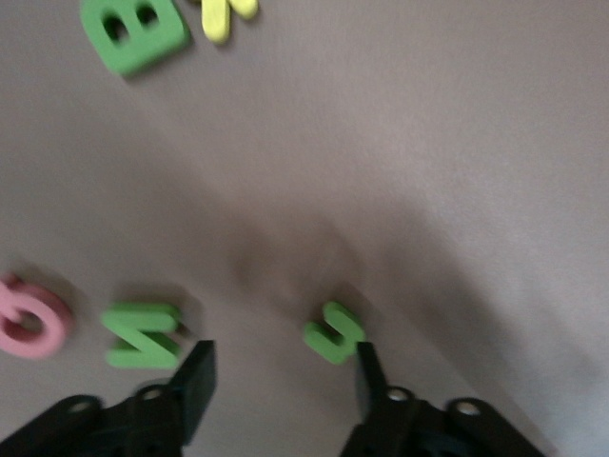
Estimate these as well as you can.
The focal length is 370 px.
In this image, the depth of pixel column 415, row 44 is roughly 0.138 meters.
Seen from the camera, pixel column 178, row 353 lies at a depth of 0.171 meters.
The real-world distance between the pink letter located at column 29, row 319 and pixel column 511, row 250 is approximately 0.221 meters.
